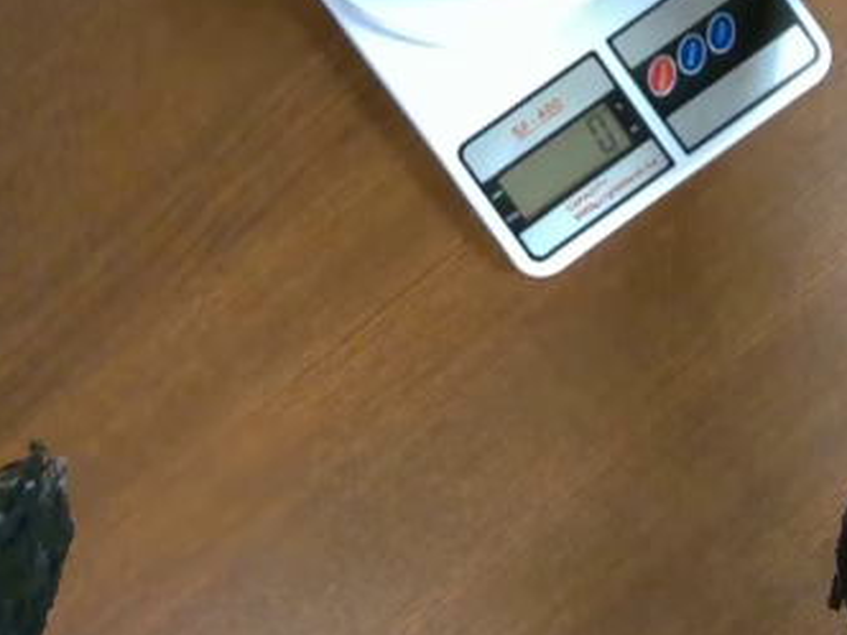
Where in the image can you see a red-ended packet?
no red-ended packet in view

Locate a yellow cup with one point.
not found

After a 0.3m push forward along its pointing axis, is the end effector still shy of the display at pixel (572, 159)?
no

